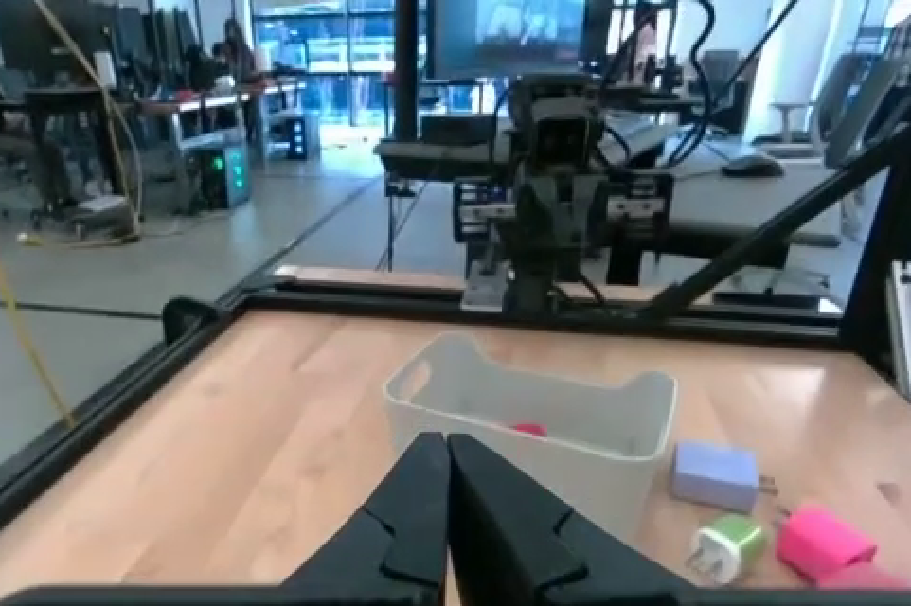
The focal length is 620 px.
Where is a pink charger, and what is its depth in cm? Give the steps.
Location: (821, 546)
Edge pixels: (804, 577), (841, 521)
Size in pixels = sqrt((841 - 804)^2 + (577 - 521)^2) = 67 px
Physical size: about 4.3 cm
Depth = focal length * physical size / size in pixels = 620 * 4.3 / 67 = 39.8 cm
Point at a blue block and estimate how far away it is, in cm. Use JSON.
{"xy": [714, 472], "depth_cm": 45.0}
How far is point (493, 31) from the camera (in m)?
1.07
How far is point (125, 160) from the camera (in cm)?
389.4
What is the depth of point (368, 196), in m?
4.23
